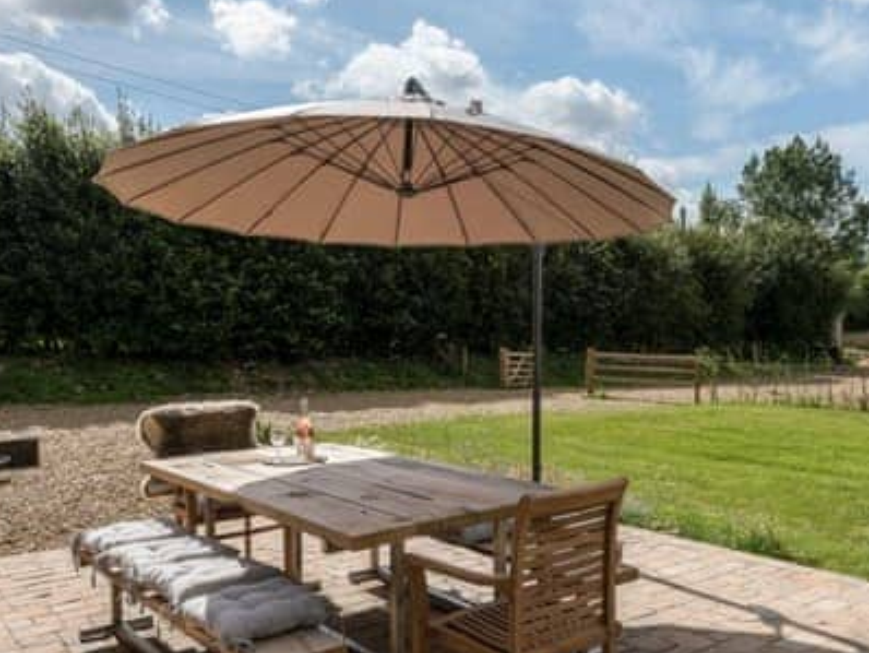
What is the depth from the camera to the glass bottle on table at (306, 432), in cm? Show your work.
Opposite edges: (303, 395), (305, 460)
Actual span across the line of sight ≈ 30.8 cm
Span in the image = √((305 − 303)² + (460 − 395)²) = 65 px
Focal length ≈ 780 px
Distance = focal length × actual span / span in the image = 780 × 30.8 / 65 = 369.6 cm
